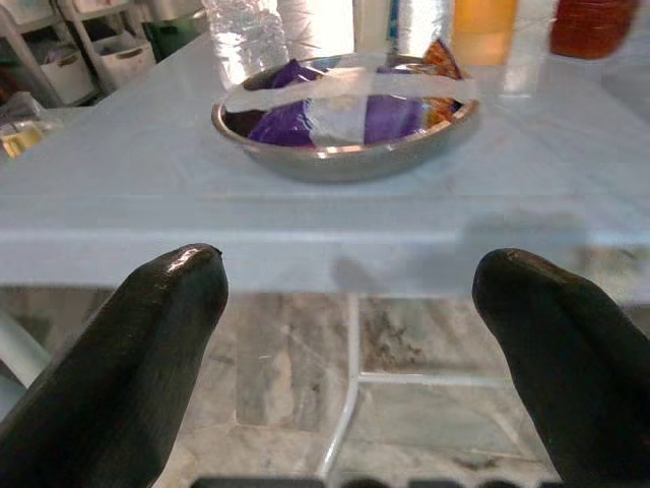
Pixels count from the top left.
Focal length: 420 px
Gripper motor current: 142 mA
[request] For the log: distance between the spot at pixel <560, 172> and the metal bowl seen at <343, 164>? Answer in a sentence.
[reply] Measured point to point, the spot at pixel <560, 172> and the metal bowl seen at <343, 164> are 11.8 cm apart.
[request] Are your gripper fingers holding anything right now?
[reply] No, there is nothing between my gripper fingers.
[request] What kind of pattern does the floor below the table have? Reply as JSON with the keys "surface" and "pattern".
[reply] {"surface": "floor", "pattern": "mottled, marble-like"}
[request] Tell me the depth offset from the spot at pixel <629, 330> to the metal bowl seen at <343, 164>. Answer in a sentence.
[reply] From the viewpoint, the metal bowl seen at <343, 164> is farther than the spot at pixel <629, 330> by approximately 13.3 cm.
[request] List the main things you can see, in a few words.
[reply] Table, metal bowl, wrappers, bottles, shelving, gripper fingers
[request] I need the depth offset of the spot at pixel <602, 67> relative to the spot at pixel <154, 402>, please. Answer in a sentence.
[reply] Subtracting the depth of the spot at pixel <154, 402> from that of the spot at pixel <602, 67> gives 26.5 cm.
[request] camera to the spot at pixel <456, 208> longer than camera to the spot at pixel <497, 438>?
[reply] No
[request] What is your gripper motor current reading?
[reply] My gripper motor current reads 142 mA.
